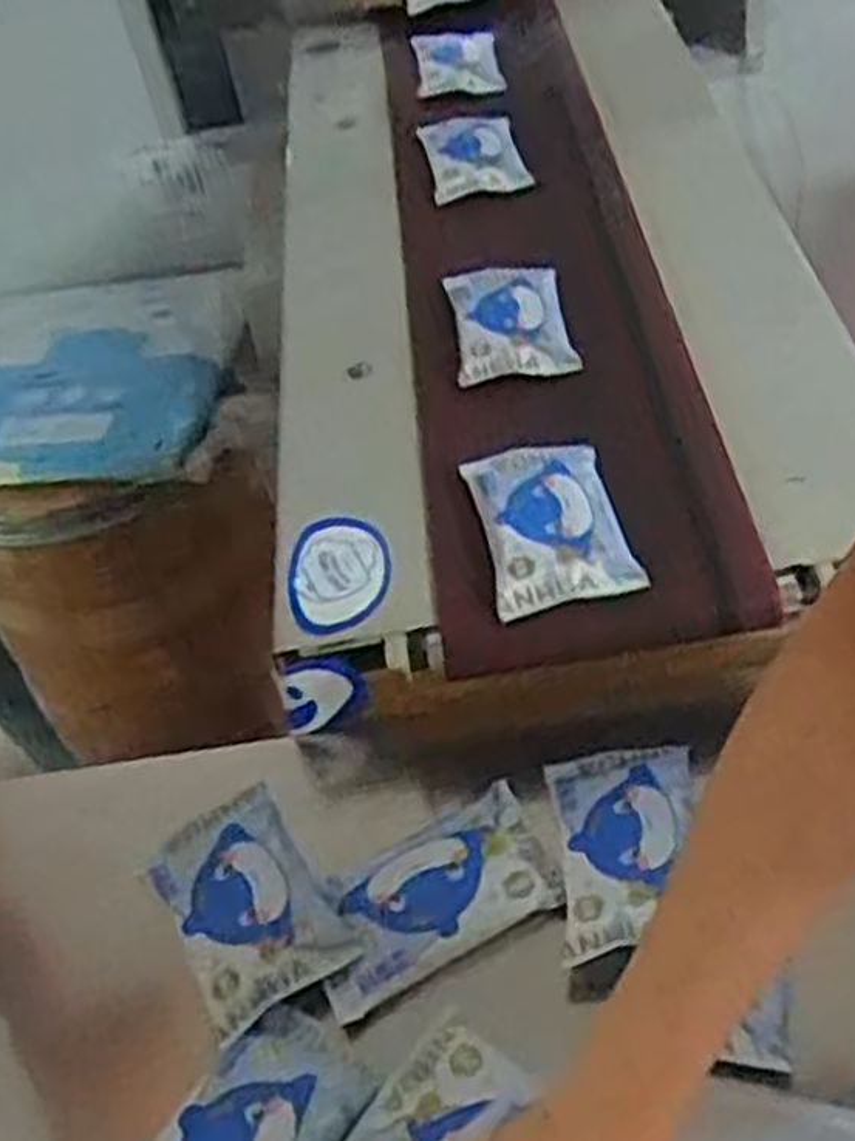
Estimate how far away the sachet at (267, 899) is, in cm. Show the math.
Opposite edges: (191, 821), (292, 995)
Actual size ≈ 11.2 cm
Size in the image = sqrt((292 - 191)^2 + (995 - 821)^2) = 201 px
Focal length ≈ 1230 px
Depth = focal length * actual size / size in the image = 1230 * 11.2 / 201 = 68.5 cm
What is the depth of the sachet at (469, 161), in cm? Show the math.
Opposite edges: (434, 202), (534, 175)
Actual size ≈ 9.6 cm
Size in the image = sqrt((534 - 434)^2 + (202 - 175)^2) = 104 px
Depth = focal length * actual size / size in the image = 1230 * 9.6 / 104 = 113.5 cm
